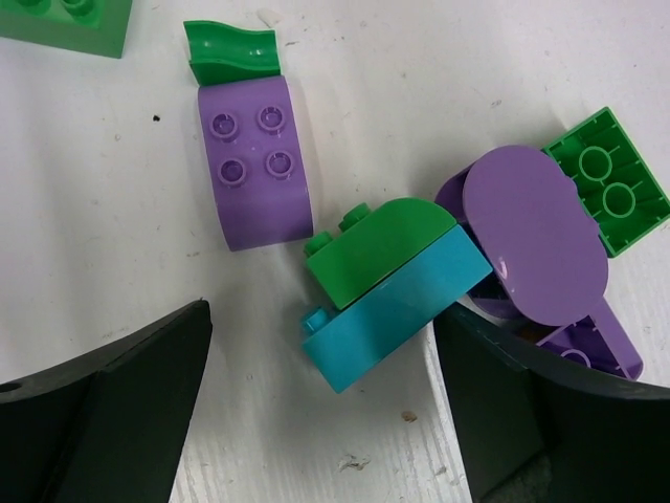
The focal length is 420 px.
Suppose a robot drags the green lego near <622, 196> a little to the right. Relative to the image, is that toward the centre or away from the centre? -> Away from the centre.
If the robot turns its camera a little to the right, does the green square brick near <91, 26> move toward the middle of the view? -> No.
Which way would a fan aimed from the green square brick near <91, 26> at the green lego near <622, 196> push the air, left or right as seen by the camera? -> Right.
